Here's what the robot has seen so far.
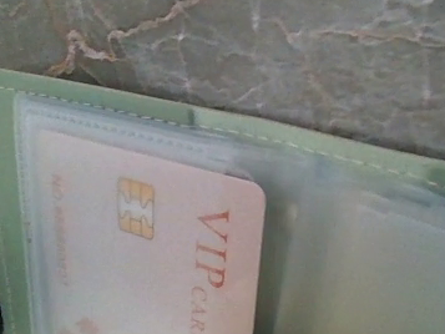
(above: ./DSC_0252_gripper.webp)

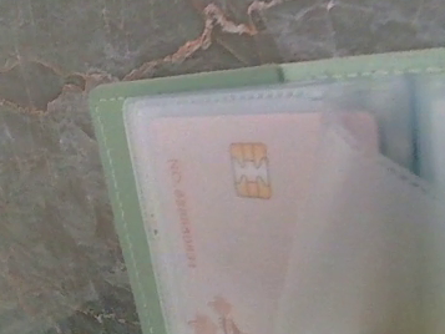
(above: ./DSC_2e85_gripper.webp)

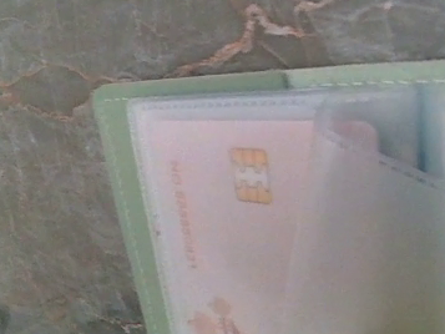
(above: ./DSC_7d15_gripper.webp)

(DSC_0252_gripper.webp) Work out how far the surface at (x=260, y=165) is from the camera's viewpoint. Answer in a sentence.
The scene depth at the surface at (x=260, y=165) is 3.5 inches.
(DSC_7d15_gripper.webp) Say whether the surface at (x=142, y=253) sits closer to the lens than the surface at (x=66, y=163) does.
Yes.
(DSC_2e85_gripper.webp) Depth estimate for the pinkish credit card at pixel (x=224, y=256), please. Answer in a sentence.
From where the picture was taken, the pinkish credit card at pixel (x=224, y=256) is about 4.5 inches away.
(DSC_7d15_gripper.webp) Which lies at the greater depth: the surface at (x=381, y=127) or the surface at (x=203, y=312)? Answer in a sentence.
Between the surface at (x=381, y=127) and the surface at (x=203, y=312), the greater distance from the camera belongs to the surface at (x=203, y=312).
